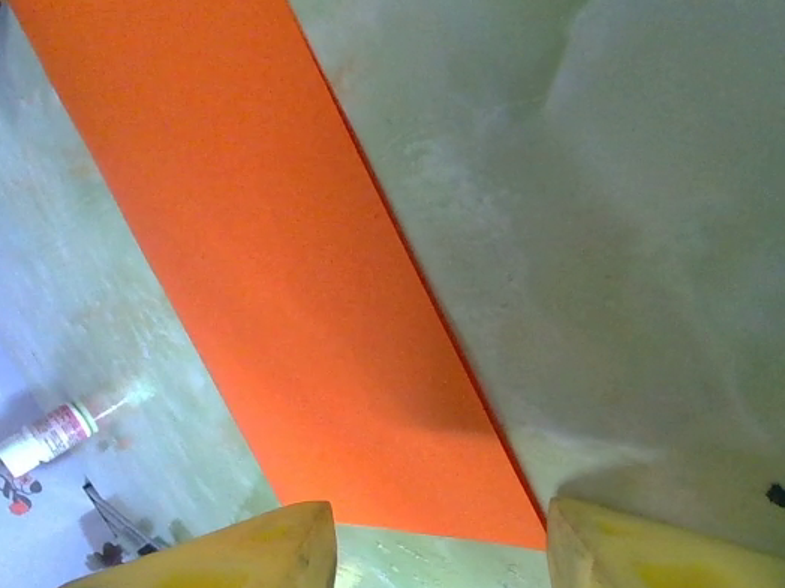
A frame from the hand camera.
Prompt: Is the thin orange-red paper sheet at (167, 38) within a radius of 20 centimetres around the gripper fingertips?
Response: Yep.

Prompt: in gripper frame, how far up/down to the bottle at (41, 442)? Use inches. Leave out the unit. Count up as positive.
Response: -6.9

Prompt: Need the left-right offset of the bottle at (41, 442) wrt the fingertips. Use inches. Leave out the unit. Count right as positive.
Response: -10.3

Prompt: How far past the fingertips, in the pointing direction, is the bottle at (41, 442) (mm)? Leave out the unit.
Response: 239

